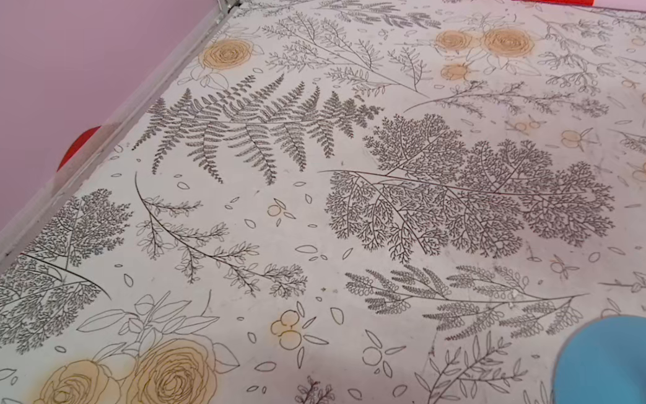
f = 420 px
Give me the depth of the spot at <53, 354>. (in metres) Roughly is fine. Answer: approximately 0.20m
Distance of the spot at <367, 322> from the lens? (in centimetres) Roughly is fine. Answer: approximately 18cm
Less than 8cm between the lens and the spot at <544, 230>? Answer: no
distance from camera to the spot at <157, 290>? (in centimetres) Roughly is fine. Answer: approximately 21cm
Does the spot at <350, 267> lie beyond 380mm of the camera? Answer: no
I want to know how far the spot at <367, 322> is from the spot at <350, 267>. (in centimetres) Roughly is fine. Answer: approximately 3cm
